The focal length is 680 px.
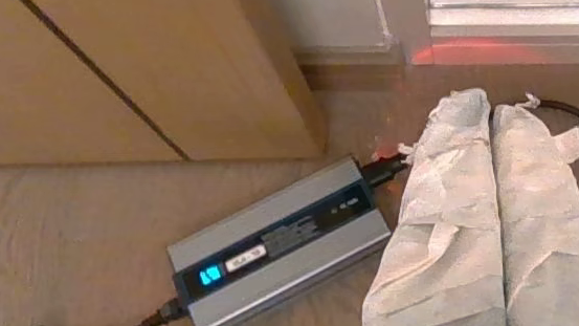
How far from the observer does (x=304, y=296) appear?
2.493 feet

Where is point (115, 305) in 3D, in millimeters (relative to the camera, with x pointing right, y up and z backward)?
(-190, -158, -817)

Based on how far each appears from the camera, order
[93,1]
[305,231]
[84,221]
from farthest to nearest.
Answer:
[84,221] > [305,231] > [93,1]

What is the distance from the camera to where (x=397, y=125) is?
31.96 inches

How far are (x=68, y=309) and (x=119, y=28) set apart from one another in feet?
1.265

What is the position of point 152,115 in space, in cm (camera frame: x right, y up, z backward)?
(-13.5, 4.9, -72.8)

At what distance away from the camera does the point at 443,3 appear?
2.552 ft

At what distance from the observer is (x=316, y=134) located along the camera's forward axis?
0.769 m

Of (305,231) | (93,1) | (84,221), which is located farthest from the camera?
(84,221)

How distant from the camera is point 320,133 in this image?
2.592ft

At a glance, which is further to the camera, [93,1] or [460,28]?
[460,28]

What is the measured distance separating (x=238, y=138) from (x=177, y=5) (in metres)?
0.247

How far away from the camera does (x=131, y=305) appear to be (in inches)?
31.96

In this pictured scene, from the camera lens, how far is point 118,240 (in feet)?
2.783

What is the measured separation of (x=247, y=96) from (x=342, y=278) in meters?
0.230

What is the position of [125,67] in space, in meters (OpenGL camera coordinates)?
(-0.142, 0.085, -0.638)

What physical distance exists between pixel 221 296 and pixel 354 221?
6.11 inches

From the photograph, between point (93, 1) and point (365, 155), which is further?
point (365, 155)

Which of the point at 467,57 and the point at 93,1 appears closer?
the point at 93,1

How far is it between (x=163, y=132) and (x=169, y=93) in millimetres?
95

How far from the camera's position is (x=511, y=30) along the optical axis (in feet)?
2.477

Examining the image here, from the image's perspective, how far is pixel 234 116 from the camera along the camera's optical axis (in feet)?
2.354

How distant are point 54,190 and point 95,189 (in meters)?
0.053
